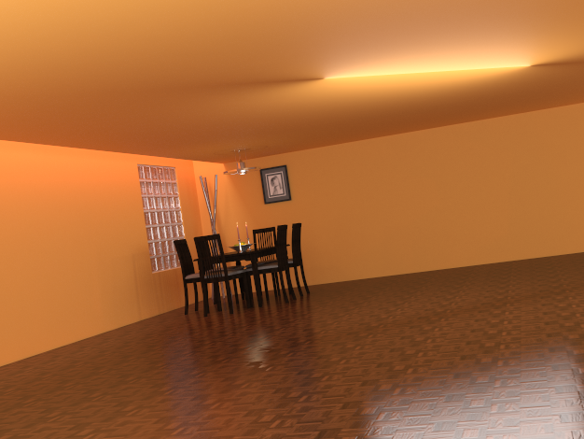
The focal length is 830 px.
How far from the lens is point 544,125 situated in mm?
9727

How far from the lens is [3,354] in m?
6.54

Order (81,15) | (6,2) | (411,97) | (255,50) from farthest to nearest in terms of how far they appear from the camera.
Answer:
(411,97) → (255,50) → (81,15) → (6,2)

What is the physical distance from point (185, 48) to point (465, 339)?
2.20 metres

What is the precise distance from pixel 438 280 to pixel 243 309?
2.05 metres

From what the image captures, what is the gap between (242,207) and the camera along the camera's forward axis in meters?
10.8

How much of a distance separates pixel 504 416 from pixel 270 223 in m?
7.86

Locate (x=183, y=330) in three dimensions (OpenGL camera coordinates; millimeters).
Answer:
(-956, -971, -7275)

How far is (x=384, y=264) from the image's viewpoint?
33.7ft

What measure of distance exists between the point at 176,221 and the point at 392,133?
2.85 metres

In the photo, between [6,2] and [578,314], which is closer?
[6,2]

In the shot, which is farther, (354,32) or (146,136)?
(146,136)

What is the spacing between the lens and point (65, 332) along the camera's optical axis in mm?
7445

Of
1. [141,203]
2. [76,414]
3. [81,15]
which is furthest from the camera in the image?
[141,203]

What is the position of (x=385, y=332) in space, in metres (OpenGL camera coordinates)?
(0.60, -0.73, -5.34)

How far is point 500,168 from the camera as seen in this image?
9.88 meters

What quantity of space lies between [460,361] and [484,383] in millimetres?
569

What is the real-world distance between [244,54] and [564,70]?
3431mm

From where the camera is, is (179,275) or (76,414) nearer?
(76,414)

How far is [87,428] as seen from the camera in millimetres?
3677

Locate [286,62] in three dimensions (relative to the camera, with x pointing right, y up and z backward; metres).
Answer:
(-0.03, 0.92, -4.82)

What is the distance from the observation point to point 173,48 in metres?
4.07

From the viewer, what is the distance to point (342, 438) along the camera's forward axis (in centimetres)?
290
